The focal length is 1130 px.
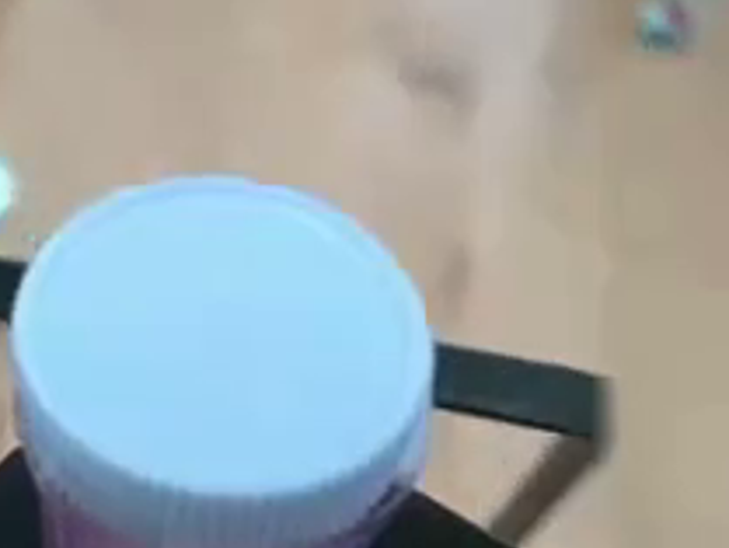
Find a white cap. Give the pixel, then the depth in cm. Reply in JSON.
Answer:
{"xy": [221, 469], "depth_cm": 6.6}

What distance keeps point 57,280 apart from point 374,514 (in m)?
0.026

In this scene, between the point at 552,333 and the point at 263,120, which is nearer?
the point at 552,333

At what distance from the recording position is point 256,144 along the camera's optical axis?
16.82 inches

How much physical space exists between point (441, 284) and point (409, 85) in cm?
9.2

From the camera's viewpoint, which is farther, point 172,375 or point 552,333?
point 552,333

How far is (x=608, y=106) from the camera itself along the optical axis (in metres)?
0.468

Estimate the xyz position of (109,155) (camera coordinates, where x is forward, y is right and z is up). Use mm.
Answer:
(412, -94, 44)

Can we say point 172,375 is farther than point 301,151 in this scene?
No

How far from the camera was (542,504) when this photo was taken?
196 millimetres

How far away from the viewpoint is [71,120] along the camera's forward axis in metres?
0.419

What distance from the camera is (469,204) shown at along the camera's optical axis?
428mm

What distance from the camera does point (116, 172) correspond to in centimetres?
40.9

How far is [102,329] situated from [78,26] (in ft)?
1.317

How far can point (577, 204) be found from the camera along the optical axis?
1.433 feet

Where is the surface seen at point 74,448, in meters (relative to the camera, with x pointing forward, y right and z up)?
(0.066, -0.017, -0.010)

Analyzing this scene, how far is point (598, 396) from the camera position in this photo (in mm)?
178

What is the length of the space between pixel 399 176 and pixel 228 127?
0.065 m
